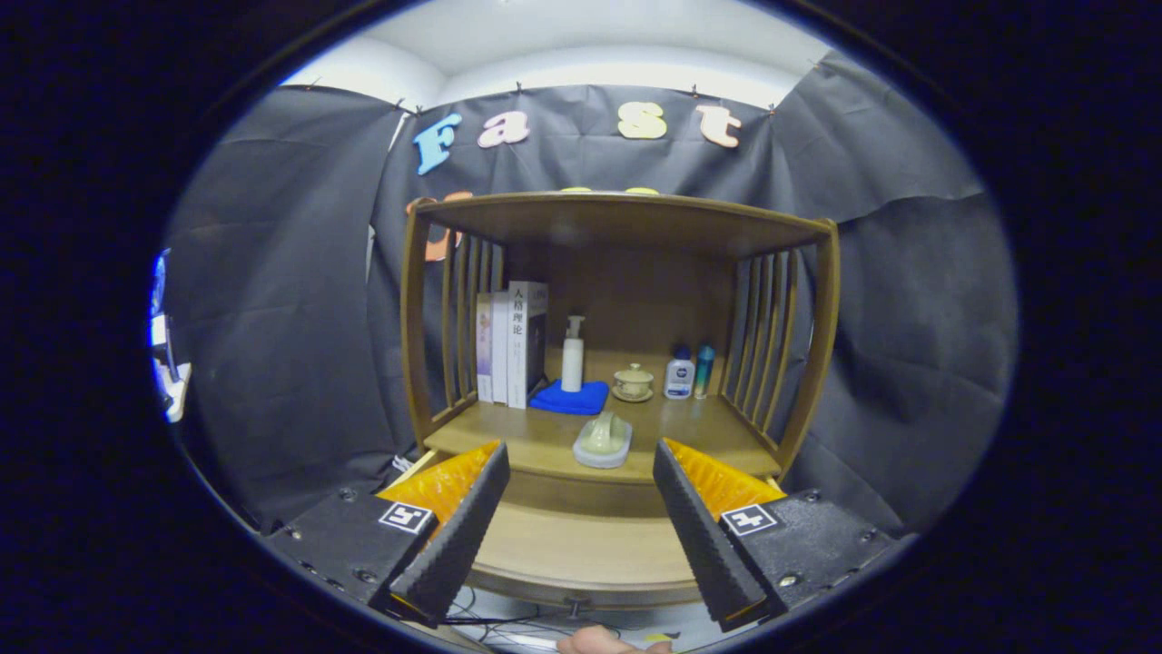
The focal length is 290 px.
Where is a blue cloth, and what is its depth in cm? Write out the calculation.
Pixel: (583, 402)
Edges: (535, 396), (606, 398)
Span in pixels = √((606 - 535)² + (398 - 396)²) = 71 px
Actual span ≈ 14.2 cm
Distance from the camera = focal length · actual span / span in pixels = 290 · 14.2 / 71 = 58.0 cm
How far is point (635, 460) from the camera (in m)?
0.370
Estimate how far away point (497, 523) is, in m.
0.324
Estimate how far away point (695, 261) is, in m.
0.606
